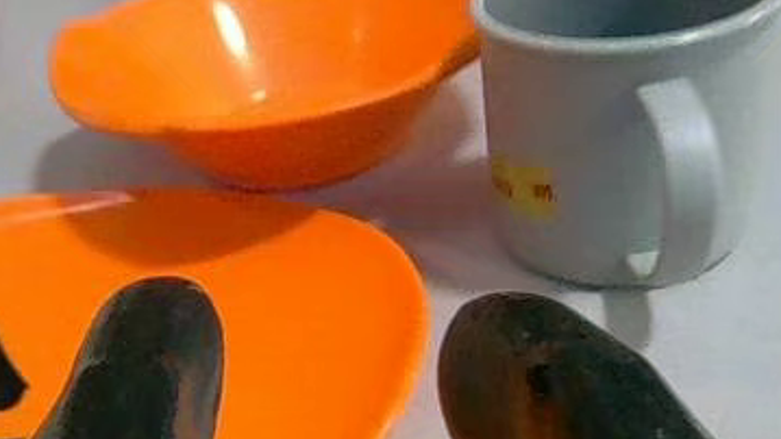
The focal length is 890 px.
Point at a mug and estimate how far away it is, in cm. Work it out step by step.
Pixel: (625, 133)
Opposite edges: (485, 128), (758, 105)
Span in the image = √((758 - 485)² + (128 - 105)²) = 274 px
Actual span ≈ 7.0 cm
Depth = focal length × actual span / span in the image = 890 × 7.0 / 274 = 22.7 cm
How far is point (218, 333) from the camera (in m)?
0.10
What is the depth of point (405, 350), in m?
0.23
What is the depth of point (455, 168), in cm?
32.8
